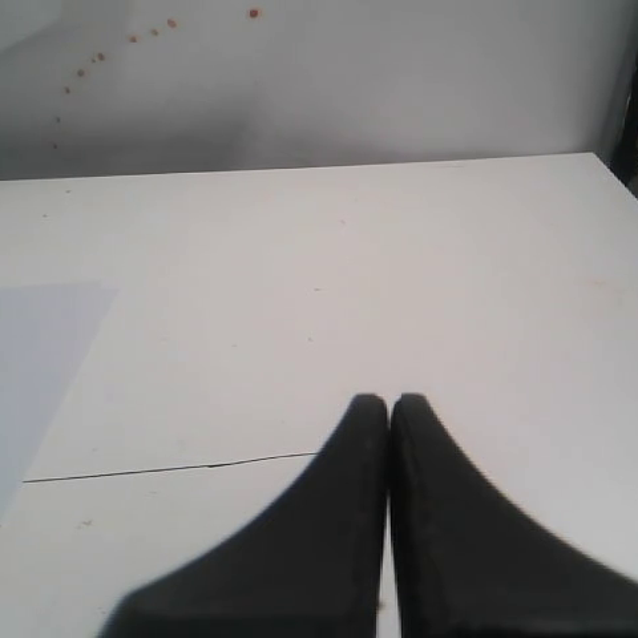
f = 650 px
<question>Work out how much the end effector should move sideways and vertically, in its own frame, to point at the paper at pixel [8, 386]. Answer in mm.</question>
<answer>Left 225 mm / down 121 mm</answer>
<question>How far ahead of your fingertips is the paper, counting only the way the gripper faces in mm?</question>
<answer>260 mm</answer>
